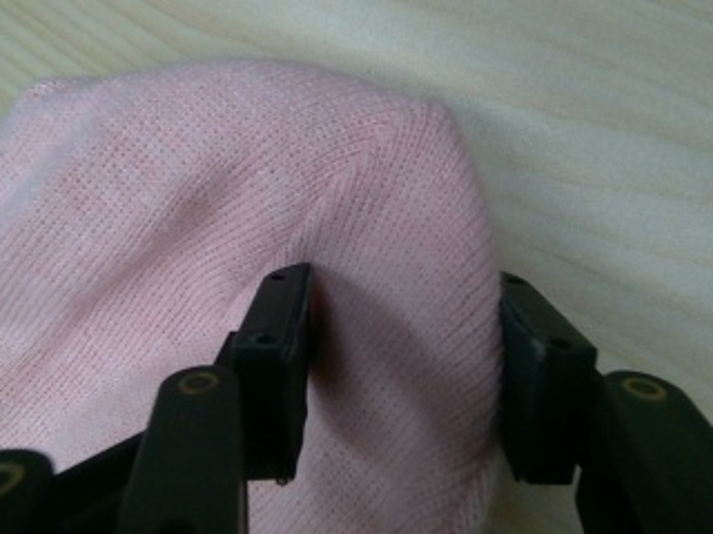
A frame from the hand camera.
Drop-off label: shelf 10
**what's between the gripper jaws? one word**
Fabric

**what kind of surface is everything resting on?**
Light wood-grain surface

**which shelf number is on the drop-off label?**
Shelf 10

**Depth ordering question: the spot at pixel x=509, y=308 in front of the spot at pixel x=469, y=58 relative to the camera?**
Yes.

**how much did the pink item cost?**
Can't tell from the photo

